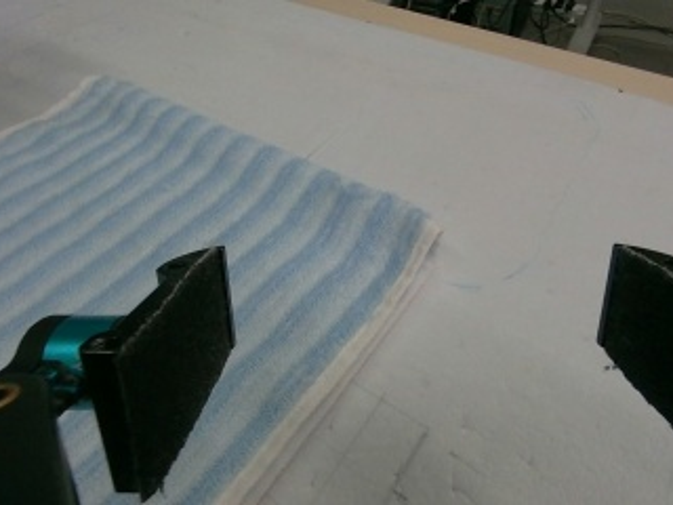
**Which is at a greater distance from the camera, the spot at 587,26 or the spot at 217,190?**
Of the spot at 587,26 and the spot at 217,190, the more distant from the viewpoint is the spot at 587,26.

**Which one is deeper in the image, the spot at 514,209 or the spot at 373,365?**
Looking at the spot at 373,365 and the spot at 514,209, the one further back is the spot at 514,209.

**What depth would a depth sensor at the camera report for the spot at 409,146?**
The distance between the lens and the spot at 409,146 is 10.4 inches.

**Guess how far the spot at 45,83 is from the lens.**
The spot at 45,83 has a depth from the camera of 13.5 inches.

